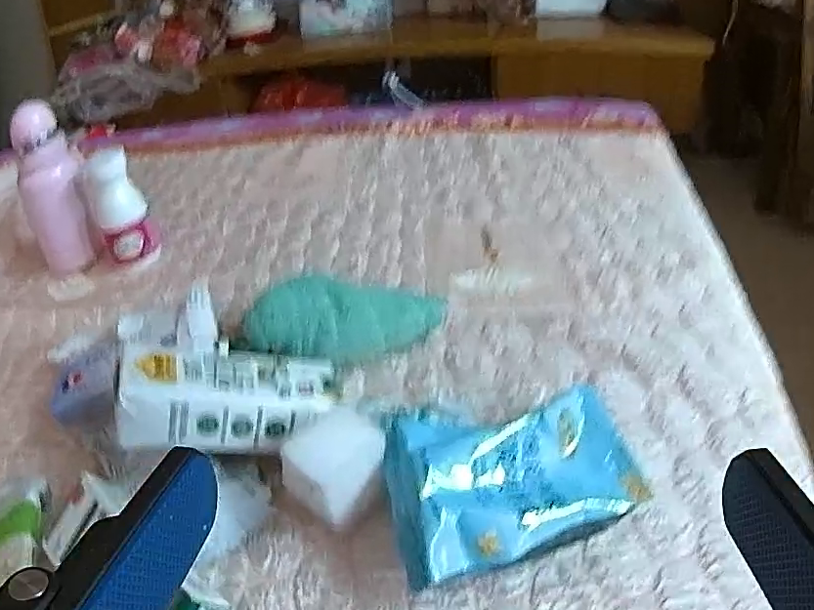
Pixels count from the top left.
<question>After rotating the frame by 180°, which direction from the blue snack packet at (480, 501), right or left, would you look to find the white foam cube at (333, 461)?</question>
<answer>Right.</answer>
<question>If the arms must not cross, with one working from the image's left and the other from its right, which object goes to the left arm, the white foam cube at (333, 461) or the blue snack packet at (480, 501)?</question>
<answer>The white foam cube.</answer>
